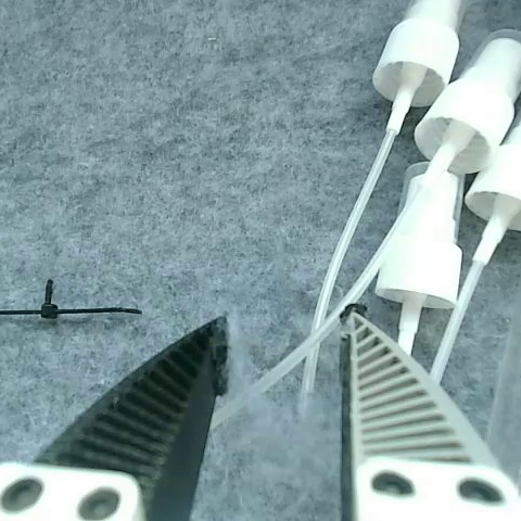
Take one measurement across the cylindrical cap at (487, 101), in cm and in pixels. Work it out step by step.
True size: about 2.0 cm
Endpoints: (454, 82), (513, 117)
Size in pixels = sqrt((513 - 454)^2 + (117 - 82)^2) = 69 px
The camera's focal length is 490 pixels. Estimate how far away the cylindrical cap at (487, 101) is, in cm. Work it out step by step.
Depth = focal length * true size / size in pixels = 490 * 2.0 / 69 = 14.2 cm
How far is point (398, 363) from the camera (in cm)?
10.7
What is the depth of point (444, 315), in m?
0.152
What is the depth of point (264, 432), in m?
0.157
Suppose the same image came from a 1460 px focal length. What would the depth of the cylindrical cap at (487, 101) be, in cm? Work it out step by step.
Depth = focal length * true size / size in pixels = 1460 * 2.0 / 69 = 42.3 cm
